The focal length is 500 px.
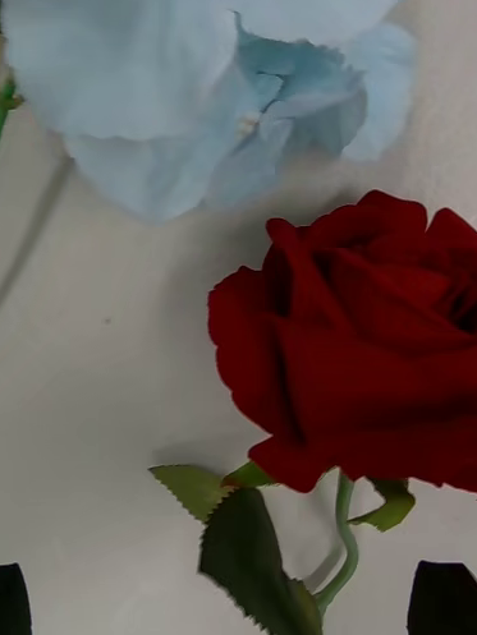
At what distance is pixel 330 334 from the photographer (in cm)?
10.2

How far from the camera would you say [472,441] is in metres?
0.093

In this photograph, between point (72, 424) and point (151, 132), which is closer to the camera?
point (151, 132)

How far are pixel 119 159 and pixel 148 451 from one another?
0.374ft

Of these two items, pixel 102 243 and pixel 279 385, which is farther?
pixel 102 243

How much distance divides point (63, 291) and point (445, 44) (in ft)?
0.456

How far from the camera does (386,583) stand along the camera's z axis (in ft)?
0.616

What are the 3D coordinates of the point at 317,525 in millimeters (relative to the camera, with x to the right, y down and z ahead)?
(29, 76, 184)

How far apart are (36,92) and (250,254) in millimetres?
92

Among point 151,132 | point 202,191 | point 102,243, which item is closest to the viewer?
point 151,132

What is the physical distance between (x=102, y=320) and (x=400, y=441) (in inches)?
4.27

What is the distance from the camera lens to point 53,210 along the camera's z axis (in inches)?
6.41

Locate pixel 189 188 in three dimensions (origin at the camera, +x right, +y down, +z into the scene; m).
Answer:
(-0.010, -0.027, 0.105)

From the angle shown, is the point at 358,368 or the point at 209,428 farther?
the point at 209,428

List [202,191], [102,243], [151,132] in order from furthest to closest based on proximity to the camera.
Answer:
[102,243] → [202,191] → [151,132]

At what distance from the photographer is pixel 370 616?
0.192 m

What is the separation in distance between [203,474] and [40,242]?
0.099 m

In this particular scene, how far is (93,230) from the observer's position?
6.44 inches

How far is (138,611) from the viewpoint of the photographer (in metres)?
0.196

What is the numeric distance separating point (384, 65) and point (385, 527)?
5.95 inches

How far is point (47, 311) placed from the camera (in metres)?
0.170

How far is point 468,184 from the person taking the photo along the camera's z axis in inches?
6.14

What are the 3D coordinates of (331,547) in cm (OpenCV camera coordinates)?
(3.4, 8.5, 18.6)
